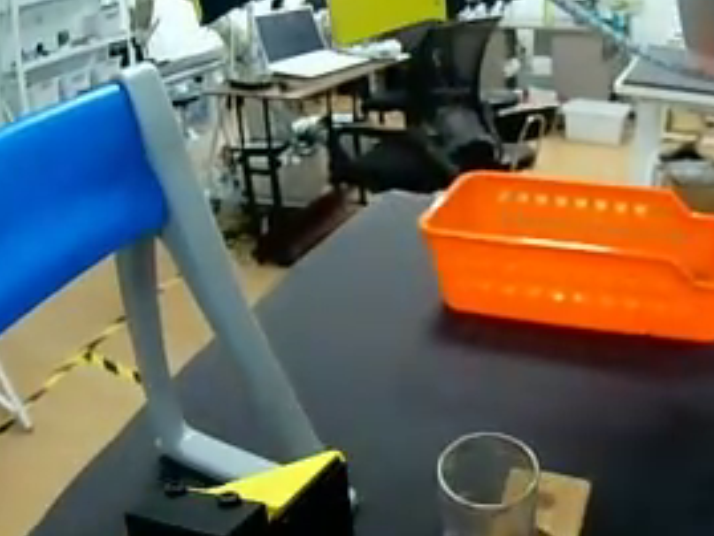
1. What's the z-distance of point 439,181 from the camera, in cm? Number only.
171.5
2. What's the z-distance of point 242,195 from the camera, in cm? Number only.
288.3
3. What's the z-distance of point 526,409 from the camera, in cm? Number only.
39.6
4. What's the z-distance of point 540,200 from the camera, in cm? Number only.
56.6
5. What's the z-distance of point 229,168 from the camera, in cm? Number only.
303.4
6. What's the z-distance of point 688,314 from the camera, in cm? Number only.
40.8
